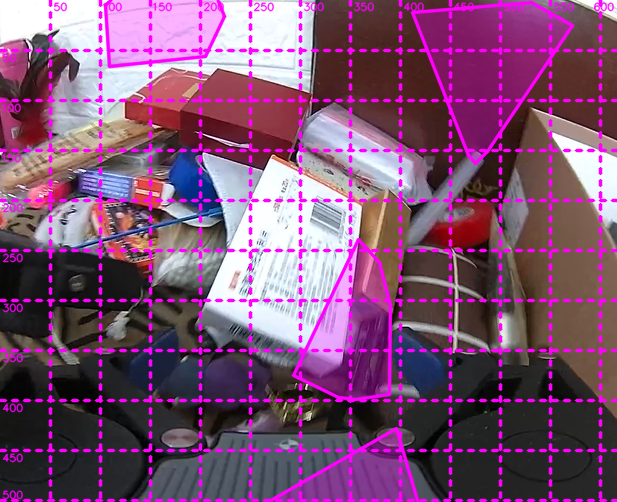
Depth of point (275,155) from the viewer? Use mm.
246 millimeters
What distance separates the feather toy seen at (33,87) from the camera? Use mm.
380 millimeters
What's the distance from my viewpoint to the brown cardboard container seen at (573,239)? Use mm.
161 millimeters
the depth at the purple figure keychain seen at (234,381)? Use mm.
184 millimeters
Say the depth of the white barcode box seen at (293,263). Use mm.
184 millimeters
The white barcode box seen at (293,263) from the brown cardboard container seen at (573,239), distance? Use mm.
153 millimeters
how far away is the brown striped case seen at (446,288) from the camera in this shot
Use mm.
217 millimeters
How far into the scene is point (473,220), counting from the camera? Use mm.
284 millimeters
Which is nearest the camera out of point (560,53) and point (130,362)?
point (130,362)
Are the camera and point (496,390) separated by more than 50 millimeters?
yes
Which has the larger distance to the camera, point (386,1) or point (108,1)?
point (108,1)
